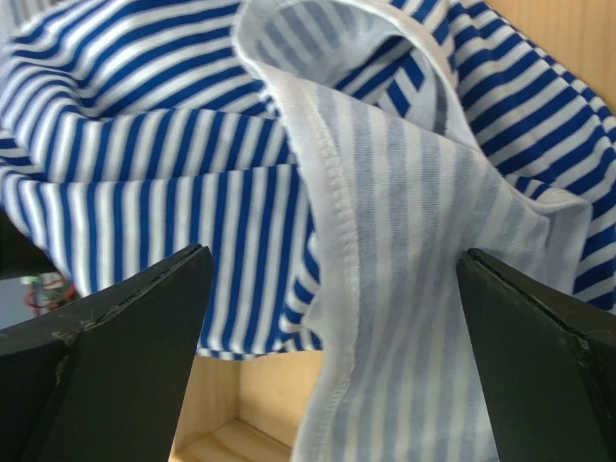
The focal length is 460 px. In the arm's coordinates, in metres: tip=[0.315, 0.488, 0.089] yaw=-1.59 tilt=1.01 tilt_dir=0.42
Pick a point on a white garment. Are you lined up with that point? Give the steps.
White garment: at (413, 200)
Where the gripper would land if it went straight down: (415, 242)
Error right in the picture ~ 0.031 m
Error up in the picture ~ 0.018 m
Picture right, in the arm's axes = (cos(yaw), sin(yaw)) = (cos(-1.59), sin(-1.59)) = (-0.019, -1.000)
Picture up, in the arm's axes = (-sin(yaw), cos(yaw)) = (1.000, -0.019)
Move = error right * picture right + error up * picture up = 0.031 * (-0.019, -1.000) + 0.018 * (1.000, -0.019) = (0.017, -0.031) m
Goal = tip + move = (0.315, 0.488) + (0.017, -0.031) = (0.332, 0.457) m
Distance to move = sqrt(0.017**2 + (-0.031)**2) = 0.035 m
Lined up (within 0.02 m)? 0.035 >= 0.02, so no
